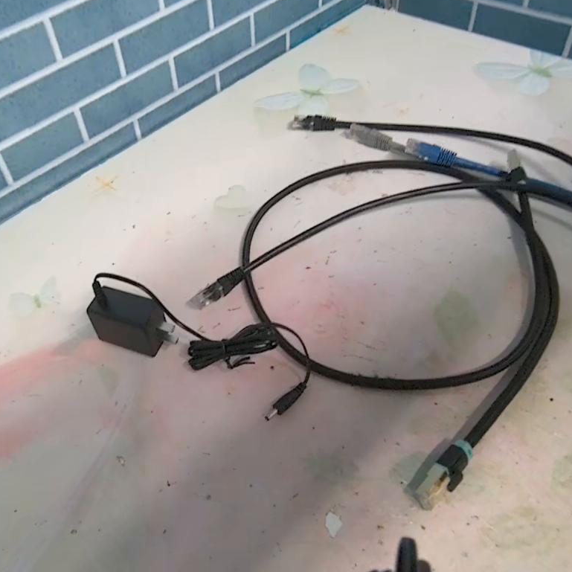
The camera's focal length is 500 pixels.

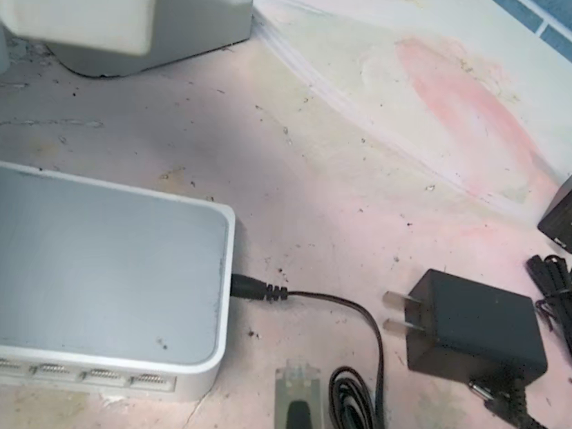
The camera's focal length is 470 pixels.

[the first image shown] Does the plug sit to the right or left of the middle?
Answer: Left
